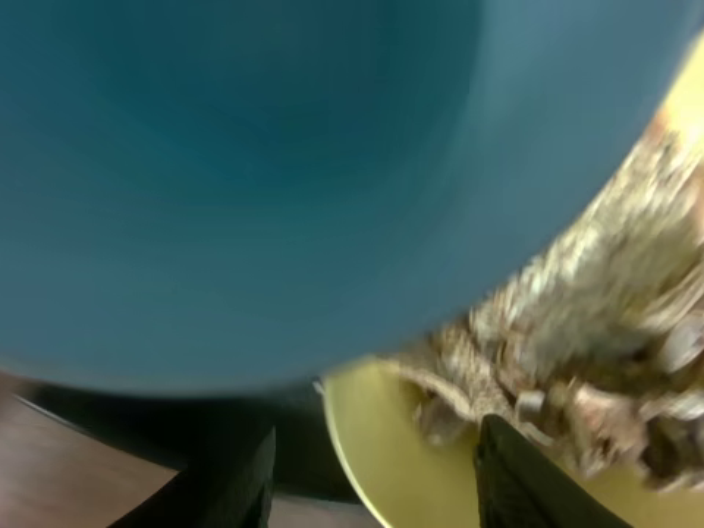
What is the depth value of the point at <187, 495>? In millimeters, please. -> Somewhere near 63 mm.
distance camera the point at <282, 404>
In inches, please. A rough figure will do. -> Close to 6 in.
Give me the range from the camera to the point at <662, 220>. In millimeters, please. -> Close to 116 mm.
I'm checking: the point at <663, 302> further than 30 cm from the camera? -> No
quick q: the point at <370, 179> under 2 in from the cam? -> No
